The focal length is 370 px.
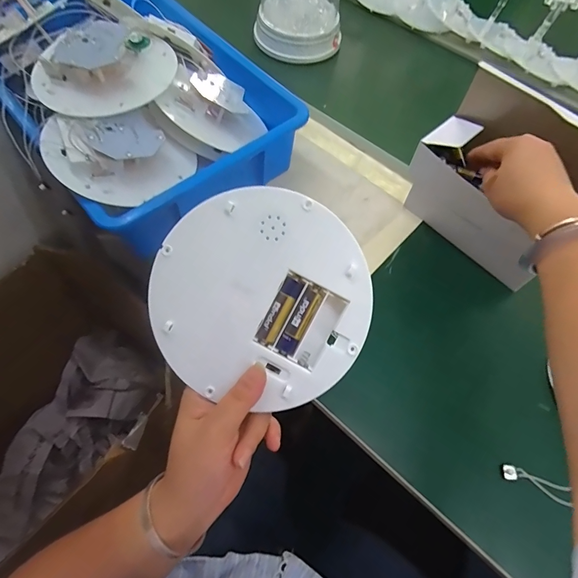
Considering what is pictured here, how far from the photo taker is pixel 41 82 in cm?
39.1

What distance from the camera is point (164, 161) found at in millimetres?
414

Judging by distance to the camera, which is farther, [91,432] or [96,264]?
[91,432]

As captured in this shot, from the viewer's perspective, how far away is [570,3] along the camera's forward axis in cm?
58.0

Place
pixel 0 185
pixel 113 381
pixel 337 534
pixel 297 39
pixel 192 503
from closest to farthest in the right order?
pixel 192 503 < pixel 337 534 < pixel 297 39 < pixel 0 185 < pixel 113 381

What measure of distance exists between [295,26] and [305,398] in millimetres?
619

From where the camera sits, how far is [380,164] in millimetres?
529

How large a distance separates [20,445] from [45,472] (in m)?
0.08

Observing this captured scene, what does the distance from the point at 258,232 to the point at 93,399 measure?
0.75 m

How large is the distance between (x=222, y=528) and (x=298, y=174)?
1.710 feet

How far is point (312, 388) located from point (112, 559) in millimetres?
182

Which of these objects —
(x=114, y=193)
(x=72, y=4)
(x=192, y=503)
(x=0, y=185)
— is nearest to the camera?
(x=192, y=503)

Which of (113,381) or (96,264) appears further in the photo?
(113,381)

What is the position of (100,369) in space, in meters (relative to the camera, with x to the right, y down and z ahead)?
(-0.421, 0.179, 0.831)

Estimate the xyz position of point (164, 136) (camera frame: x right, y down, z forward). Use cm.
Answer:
(-13.2, -16.2, 39.6)

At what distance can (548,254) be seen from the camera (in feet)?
0.90

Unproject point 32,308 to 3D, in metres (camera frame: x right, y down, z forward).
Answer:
(-0.408, 0.030, 0.592)

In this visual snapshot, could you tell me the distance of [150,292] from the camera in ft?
0.85

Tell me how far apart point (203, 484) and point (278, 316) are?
0.393 ft

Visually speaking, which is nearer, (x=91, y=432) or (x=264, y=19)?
(x=264, y=19)

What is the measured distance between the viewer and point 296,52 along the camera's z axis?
2.002ft

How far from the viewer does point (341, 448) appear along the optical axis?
0.57 metres

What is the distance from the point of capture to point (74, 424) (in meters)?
0.81
